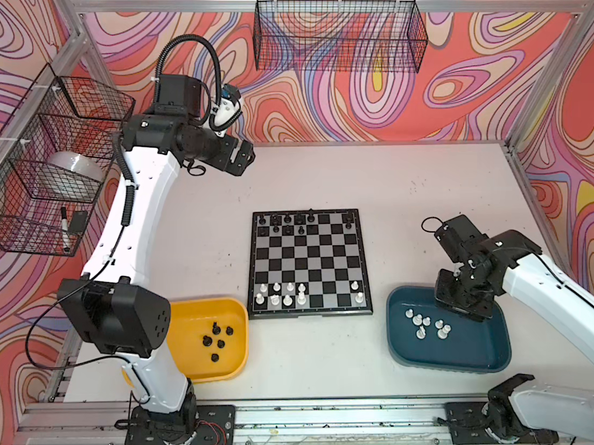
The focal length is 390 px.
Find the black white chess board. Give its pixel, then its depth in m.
(304, 263), 0.956 m
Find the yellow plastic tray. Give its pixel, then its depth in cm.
(208, 341), 84.2 cm
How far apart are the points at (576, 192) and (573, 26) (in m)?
0.411
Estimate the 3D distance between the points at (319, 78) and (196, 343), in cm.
74.5
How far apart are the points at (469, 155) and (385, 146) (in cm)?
28.0
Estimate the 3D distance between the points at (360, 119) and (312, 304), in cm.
59.9
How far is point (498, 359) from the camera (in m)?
0.827
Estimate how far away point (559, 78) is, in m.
1.069
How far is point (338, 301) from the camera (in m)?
0.897
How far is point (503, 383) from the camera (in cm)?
70.4
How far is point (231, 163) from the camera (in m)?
0.722
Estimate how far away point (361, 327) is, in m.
0.878
